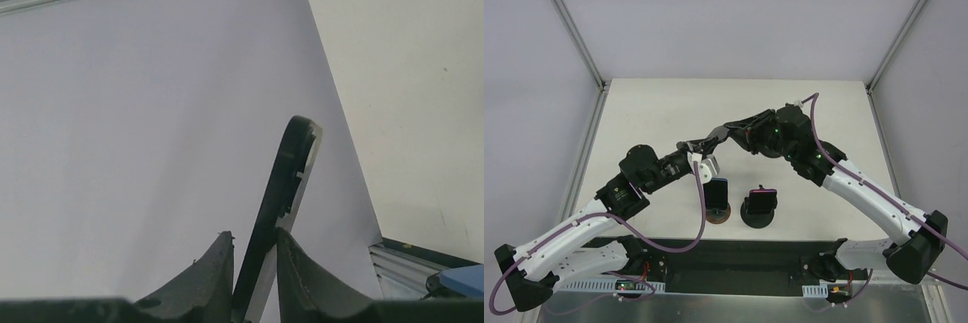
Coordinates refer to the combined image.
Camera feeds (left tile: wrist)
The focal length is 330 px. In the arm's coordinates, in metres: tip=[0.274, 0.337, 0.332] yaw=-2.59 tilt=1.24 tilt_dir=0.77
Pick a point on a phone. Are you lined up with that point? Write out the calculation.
Phone: at (279, 192)
Going straight down, the gripper lands at: (257, 234)
Error right in the image ≈ -0.010 m, ignoring height (the point only appears right of the landing spot because of the viewpoint)
Error up in the image ≈ 0.016 m
Image right, in the arm's axes = (cos(yaw), sin(yaw)) = (cos(-2.59), sin(-2.59)) = (-0.852, -0.524)
Image up, in the arm's axes = (-sin(yaw), cos(yaw)) = (0.524, -0.852)
Move = error right × image right + error up × image up = -0.010 × (-0.852, -0.524) + 0.016 × (0.524, -0.852) = (0.017, -0.008) m
New position = tip + move = (0.274, 0.337) + (0.017, -0.008) = (0.291, 0.329) m
Distance to move = √(0.017² + (-0.008)²) = 0.019 m
Lined up (within 0.02 m)? 0.019 < 0.02, so yes
